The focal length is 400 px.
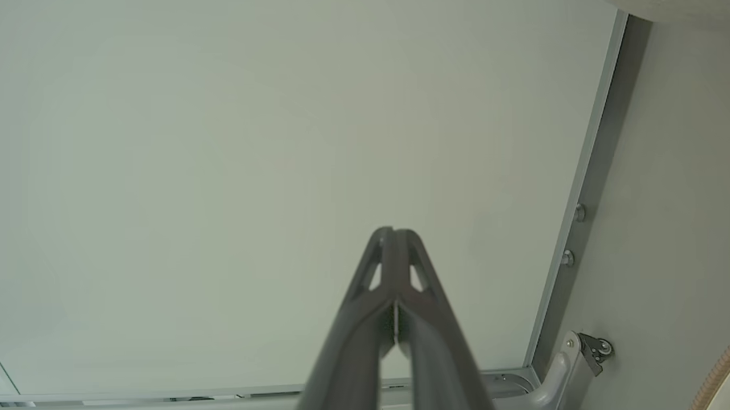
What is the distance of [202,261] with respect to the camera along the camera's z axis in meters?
0.74

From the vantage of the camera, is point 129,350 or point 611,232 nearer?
point 611,232

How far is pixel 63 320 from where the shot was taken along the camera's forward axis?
78.0 centimetres

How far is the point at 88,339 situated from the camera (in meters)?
0.81

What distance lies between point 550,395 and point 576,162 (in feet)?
1.52

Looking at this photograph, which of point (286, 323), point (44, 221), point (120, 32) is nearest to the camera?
point (120, 32)

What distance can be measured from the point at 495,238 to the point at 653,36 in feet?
1.39

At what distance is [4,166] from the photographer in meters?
0.63

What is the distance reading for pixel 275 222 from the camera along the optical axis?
0.72m

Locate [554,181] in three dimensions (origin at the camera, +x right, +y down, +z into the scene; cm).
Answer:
(34.5, -4.3, 70.3)

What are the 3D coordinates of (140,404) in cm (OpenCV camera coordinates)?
(-48.0, 42.9, 84.7)

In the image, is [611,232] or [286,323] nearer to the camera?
[611,232]

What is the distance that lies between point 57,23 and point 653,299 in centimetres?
98.6

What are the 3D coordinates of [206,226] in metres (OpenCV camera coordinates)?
(-0.280, 0.039, 0.710)

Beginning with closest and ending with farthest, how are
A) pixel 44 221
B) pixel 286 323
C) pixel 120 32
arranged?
pixel 120 32 < pixel 44 221 < pixel 286 323

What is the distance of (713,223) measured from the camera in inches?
19.75

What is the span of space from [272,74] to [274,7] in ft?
0.30

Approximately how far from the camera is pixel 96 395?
2.910 feet

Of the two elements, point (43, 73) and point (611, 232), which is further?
point (611, 232)

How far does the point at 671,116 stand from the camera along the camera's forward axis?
0.57 m

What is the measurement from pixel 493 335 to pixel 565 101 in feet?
1.72

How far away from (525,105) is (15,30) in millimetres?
761

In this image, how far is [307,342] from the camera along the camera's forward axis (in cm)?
85.1
